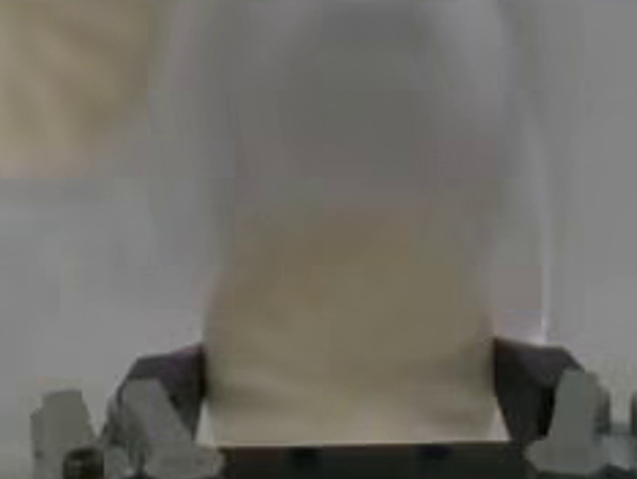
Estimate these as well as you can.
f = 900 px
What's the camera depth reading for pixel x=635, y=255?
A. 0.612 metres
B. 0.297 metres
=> B
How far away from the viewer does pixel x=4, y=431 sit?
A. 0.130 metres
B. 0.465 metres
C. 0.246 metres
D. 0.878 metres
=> C
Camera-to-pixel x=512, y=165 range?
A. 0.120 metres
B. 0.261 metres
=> B
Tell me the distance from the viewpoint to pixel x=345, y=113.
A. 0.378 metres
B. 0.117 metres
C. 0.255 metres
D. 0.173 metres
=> C
